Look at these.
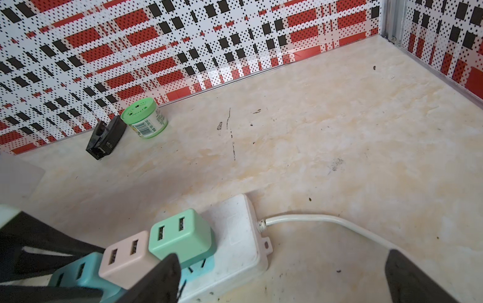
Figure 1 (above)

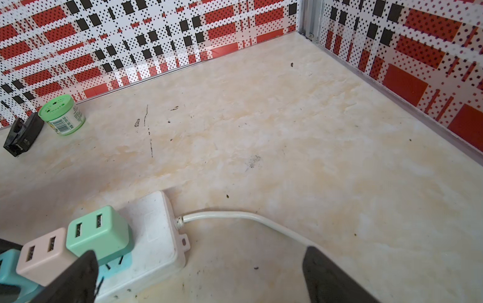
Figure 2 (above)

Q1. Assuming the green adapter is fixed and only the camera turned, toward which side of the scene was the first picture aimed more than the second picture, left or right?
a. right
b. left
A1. b

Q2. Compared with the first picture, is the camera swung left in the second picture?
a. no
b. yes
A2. a

